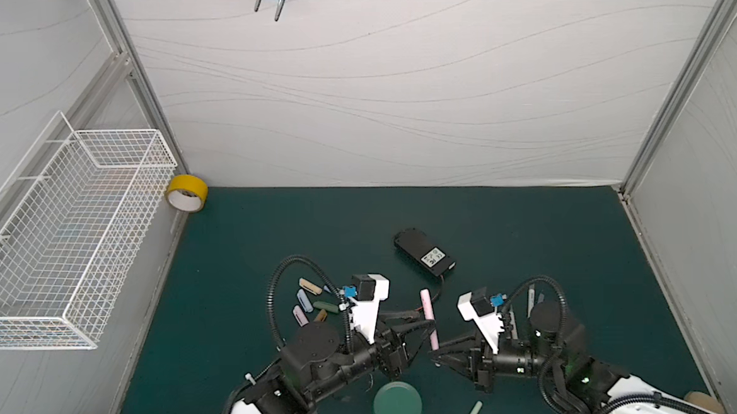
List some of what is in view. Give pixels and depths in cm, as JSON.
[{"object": "white wire basket", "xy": [48, 261], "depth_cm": 69.6}, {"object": "black battery box", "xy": [421, 247], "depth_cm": 109.8}, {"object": "yellow tape roll", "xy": [185, 191], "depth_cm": 118.0}, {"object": "green lidded round container", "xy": [398, 404], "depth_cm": 76.9}]
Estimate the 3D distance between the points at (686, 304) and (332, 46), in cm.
98.0
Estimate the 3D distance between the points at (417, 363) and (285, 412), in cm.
19.5
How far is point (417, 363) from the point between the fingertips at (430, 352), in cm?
7.5
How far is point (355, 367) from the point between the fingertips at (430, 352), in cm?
14.9
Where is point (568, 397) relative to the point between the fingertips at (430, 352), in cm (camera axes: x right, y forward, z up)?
17.8, -11.6, -3.0
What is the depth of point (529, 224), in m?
1.20
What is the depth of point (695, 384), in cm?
91.9
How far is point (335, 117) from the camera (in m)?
1.10
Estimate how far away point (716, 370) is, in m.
0.97
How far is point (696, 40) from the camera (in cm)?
96.1
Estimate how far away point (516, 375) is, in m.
0.68
